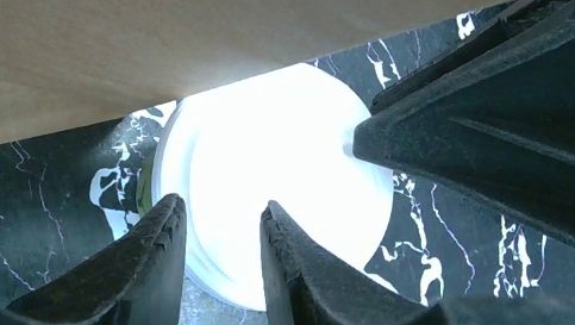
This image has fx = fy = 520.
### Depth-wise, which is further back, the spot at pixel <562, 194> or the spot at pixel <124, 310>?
The spot at pixel <562, 194>

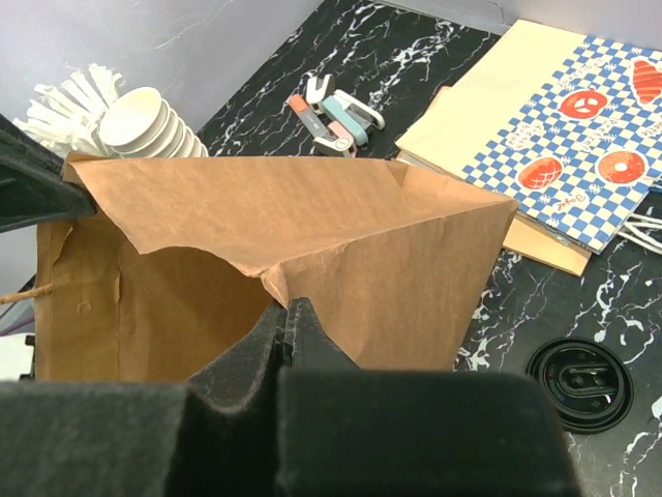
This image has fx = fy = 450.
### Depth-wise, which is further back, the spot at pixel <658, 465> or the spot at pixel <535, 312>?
The spot at pixel <535, 312>

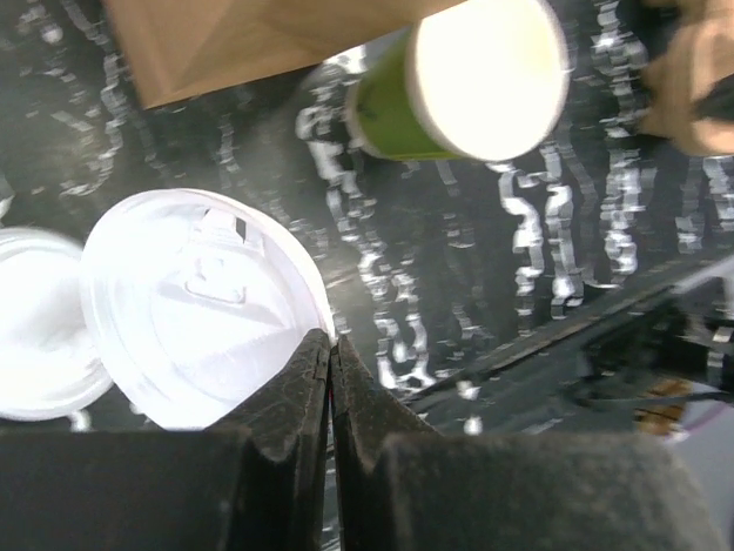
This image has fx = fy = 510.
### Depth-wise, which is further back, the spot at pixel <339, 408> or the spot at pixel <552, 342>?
The spot at pixel <552, 342>

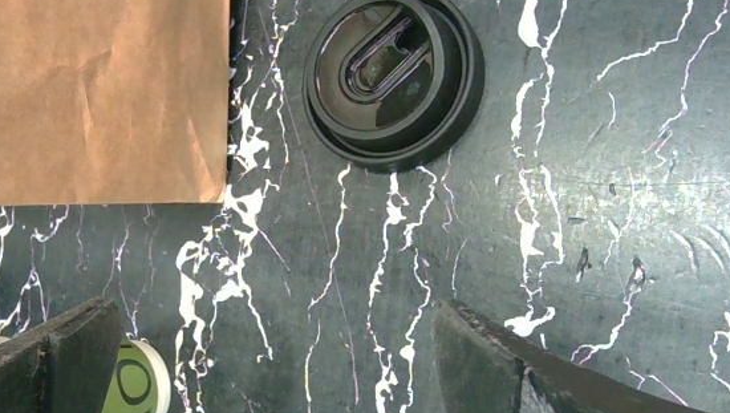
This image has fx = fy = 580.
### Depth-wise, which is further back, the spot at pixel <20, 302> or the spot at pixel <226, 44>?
The spot at pixel <20, 302>

